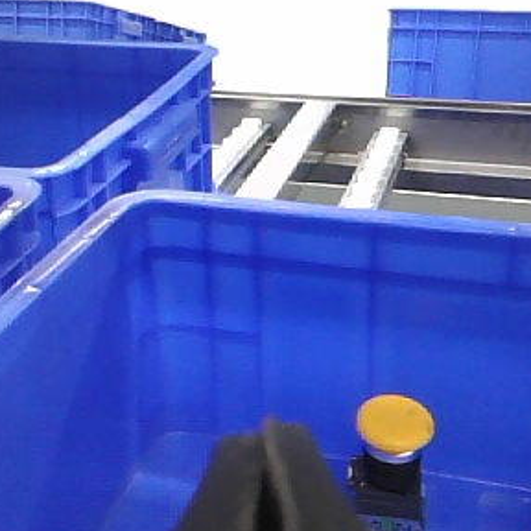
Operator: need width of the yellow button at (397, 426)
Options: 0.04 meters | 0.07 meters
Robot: 0.04 meters
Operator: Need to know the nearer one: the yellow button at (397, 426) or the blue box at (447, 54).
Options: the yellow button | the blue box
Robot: the yellow button
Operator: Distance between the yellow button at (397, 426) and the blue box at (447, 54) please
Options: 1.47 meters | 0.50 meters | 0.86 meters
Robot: 0.86 meters
